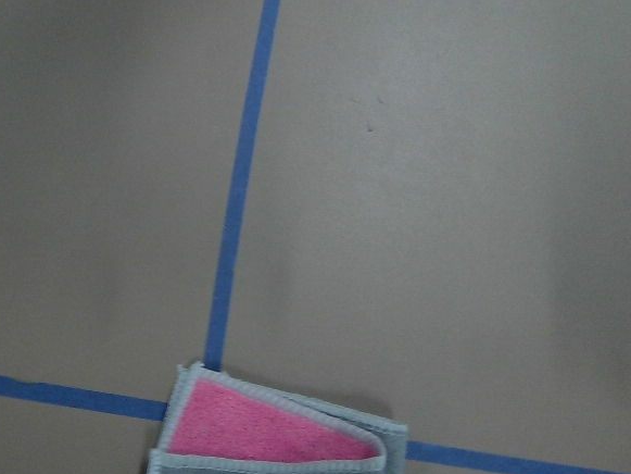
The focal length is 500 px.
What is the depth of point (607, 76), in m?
0.346
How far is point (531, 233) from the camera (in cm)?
31.7
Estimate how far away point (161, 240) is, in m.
0.286
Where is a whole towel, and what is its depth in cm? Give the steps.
Pixel: (245, 450)
Edges: (159, 441), (405, 441)
Span in the image = 405 − 159 = 246 px
Real span ≈ 13.4 cm
Distance = focal length × real span / span in the image = 500 × 13.4 / 246 = 27.2 cm
